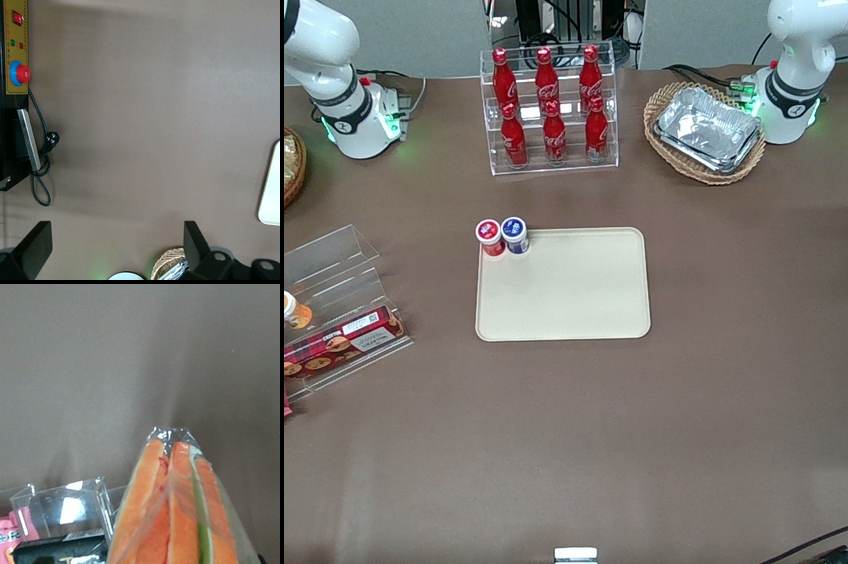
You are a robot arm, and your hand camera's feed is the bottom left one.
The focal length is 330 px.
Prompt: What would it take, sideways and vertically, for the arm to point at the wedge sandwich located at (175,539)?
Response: 1.0 cm to the right / 2.0 cm up

